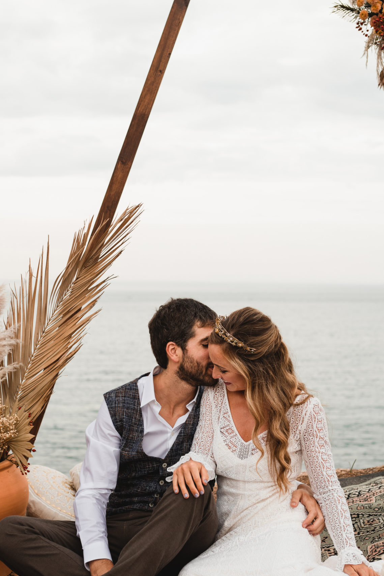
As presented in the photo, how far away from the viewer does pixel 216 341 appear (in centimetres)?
244

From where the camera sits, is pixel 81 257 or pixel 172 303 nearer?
pixel 172 303

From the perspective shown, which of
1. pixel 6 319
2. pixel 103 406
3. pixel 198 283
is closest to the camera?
pixel 103 406

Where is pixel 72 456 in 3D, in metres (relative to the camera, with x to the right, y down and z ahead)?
(-1.75, 2.48, 8.97)

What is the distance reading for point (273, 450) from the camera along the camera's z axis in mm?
2396

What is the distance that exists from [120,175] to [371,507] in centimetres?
235

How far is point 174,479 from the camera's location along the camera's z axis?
230 cm

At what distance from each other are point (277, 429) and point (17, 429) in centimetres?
138

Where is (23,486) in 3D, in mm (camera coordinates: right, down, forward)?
(-808, 953, 2942)

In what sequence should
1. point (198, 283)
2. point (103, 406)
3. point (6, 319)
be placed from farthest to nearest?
point (198, 283) → point (6, 319) → point (103, 406)

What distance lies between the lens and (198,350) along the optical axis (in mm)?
2606

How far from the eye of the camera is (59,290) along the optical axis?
3.41 meters

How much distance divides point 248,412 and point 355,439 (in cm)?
902

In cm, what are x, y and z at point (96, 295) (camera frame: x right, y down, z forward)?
(-52, 5, 337)

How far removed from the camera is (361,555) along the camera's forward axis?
217 cm

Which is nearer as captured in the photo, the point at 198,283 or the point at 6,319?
the point at 6,319

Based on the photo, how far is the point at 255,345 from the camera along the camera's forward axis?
2.38 m

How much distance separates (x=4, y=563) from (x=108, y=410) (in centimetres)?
72

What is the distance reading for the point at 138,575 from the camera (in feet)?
6.90

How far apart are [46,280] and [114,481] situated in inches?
49.1

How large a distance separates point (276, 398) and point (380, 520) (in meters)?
1.28

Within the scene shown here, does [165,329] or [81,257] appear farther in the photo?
[81,257]

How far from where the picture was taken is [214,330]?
8.12 ft
